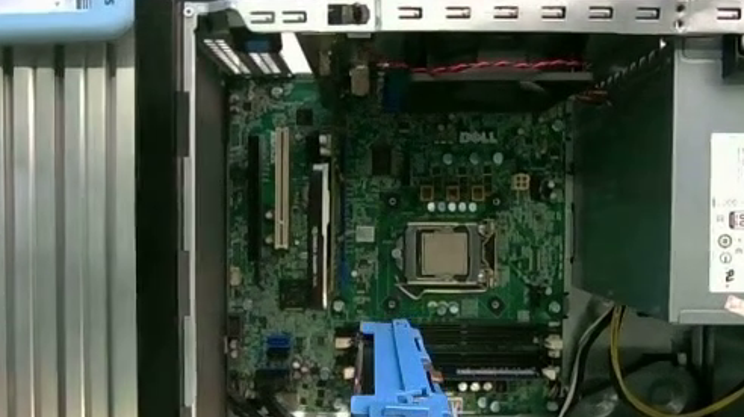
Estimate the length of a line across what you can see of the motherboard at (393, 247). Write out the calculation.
True span ≈ 24.2 cm
Opposite edges: (229, 245), (564, 250)
Span in pixels = √((564 - 229)² + (250 - 245)²) = 335 px
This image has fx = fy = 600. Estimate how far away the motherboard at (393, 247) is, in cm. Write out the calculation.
Depth = focal length · true span / span in pixels = 600 · 24.2 / 335 = 43.3 cm
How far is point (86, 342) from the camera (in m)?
0.462
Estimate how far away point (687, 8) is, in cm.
27.4
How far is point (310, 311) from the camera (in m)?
0.437
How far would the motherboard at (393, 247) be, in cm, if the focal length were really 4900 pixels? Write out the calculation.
Depth = focal length · true span / span in pixels = 4900 · 24.2 / 335 = 354.0 cm
